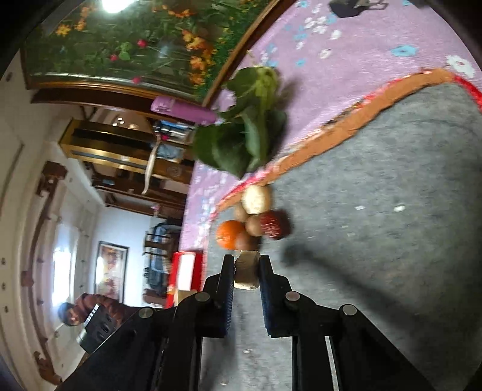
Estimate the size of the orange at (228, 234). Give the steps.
Real size ≈ 3.5 cm
Edge pixels: (222, 247), (235, 220)
Apparent size = √((235 − 222)² + (247 − 220)²) = 30 px
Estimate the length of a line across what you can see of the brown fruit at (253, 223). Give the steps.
Real size ≈ 2.1 cm
Edge pixels: (252, 215), (255, 236)
Apparent size = √((255 − 252)² + (236 − 215)²) = 21 px
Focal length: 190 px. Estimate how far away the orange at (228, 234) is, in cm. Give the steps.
Depth = focal length × real size ÷ apparent size = 190 × 3.5 ÷ 30 = 22.2 cm
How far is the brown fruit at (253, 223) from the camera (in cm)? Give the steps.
Depth = focal length × real size ÷ apparent size = 190 × 2.1 ÷ 21 = 19.0 cm
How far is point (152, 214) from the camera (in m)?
5.063
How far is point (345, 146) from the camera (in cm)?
11.6
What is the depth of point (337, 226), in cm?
11.8
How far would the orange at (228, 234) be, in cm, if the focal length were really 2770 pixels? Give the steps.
Depth = focal length × real size ÷ apparent size = 2770 × 3.5 ÷ 30 = 323.2 cm
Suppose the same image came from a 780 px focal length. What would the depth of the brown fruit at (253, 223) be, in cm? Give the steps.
Depth = focal length × real size ÷ apparent size = 780 × 2.1 ÷ 21 = 78.0 cm
